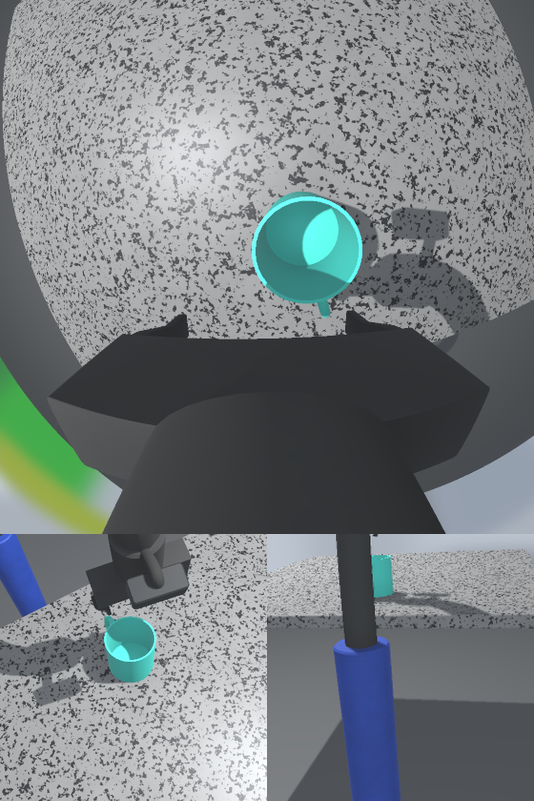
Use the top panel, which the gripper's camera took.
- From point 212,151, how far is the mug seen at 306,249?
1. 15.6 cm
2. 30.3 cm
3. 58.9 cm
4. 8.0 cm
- 1
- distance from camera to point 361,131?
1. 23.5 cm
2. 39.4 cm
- 1
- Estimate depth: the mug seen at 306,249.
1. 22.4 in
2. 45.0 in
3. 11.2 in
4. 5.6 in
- 3
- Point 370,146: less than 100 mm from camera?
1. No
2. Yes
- 1
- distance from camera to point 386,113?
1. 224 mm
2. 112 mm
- 1
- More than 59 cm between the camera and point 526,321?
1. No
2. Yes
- 2
